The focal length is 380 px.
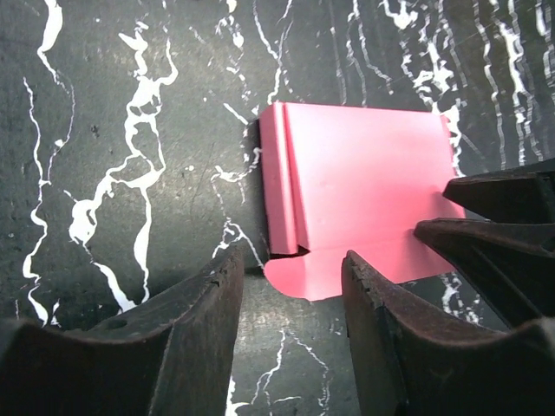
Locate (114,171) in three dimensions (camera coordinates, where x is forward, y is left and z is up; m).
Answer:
(0.188, 0.080, 0.018)

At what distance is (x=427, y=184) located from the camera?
22.4cm

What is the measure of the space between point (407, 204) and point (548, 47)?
0.921 feet

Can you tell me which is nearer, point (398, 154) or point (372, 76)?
point (398, 154)

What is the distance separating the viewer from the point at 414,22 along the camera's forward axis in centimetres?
28.0

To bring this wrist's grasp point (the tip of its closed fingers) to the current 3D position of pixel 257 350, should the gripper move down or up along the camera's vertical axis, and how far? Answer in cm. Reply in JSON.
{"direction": "down", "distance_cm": 6.0}

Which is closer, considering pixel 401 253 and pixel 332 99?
pixel 401 253

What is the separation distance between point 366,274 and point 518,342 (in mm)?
75

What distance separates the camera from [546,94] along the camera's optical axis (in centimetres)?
34.2

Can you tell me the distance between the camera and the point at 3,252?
0.549 feet

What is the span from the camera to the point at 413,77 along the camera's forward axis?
0.274 metres

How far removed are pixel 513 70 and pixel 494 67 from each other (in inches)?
1.07

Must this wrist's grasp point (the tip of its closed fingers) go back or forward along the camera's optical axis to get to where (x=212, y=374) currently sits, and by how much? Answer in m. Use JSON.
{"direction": "back", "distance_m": 0.050}

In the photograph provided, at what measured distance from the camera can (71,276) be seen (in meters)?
0.176

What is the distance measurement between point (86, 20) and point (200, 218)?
113 mm

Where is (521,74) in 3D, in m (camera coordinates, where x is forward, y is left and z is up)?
(0.329, -0.223, 0.122)

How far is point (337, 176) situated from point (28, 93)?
0.153 meters

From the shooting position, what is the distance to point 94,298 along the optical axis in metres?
0.179

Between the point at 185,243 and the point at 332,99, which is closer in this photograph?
the point at 185,243

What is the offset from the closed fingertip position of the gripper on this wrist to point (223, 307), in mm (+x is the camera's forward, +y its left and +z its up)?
(-37, 21, -10)

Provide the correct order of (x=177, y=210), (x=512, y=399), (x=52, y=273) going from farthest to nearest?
(x=177, y=210) > (x=52, y=273) > (x=512, y=399)

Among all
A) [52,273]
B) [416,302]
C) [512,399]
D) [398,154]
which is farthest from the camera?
[398,154]

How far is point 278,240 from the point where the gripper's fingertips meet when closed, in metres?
0.055

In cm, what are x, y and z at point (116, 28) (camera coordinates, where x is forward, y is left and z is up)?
(19.4, 8.1, 9.1)

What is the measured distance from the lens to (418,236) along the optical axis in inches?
8.11

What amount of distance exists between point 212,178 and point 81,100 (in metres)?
0.072

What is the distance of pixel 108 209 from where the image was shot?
7.29 inches
